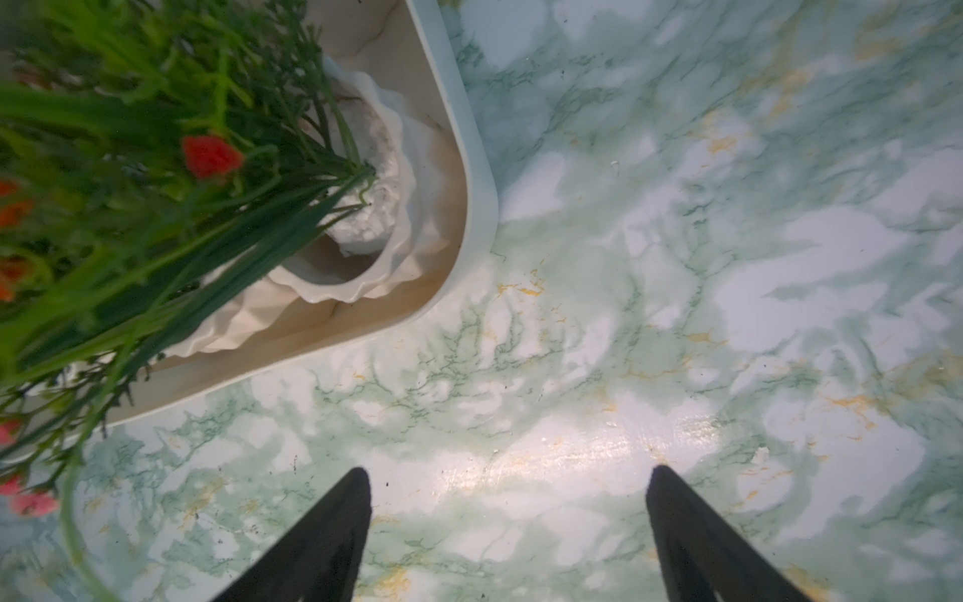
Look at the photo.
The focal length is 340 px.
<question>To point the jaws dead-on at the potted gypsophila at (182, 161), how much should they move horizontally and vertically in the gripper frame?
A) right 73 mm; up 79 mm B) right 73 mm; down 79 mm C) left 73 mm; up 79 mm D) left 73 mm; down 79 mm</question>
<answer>C) left 73 mm; up 79 mm</answer>
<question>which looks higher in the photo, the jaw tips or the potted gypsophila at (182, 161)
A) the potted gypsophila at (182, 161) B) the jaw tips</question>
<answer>A) the potted gypsophila at (182, 161)</answer>
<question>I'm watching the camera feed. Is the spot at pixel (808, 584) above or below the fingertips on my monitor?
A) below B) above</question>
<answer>A) below</answer>
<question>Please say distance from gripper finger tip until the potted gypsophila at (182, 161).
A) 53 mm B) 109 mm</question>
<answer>B) 109 mm</answer>
